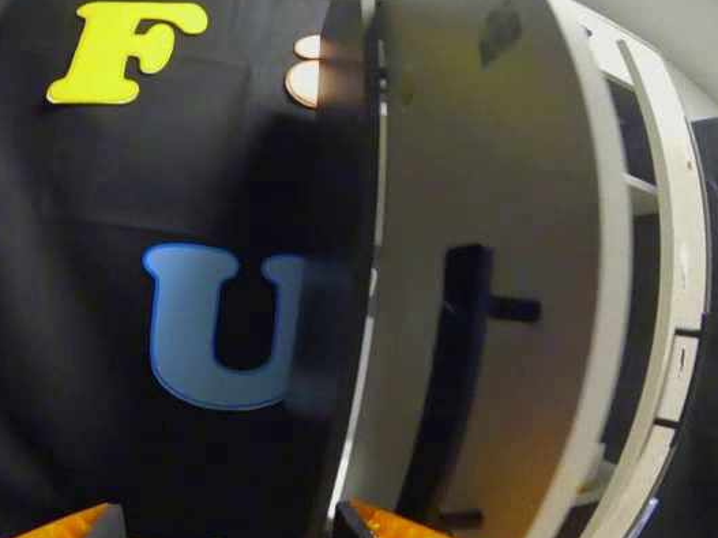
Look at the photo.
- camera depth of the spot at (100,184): 617 mm.
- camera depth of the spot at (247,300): 675 mm.
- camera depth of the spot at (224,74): 704 mm.
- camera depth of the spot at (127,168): 634 mm.
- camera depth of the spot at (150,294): 628 mm.
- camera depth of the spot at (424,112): 306 mm.
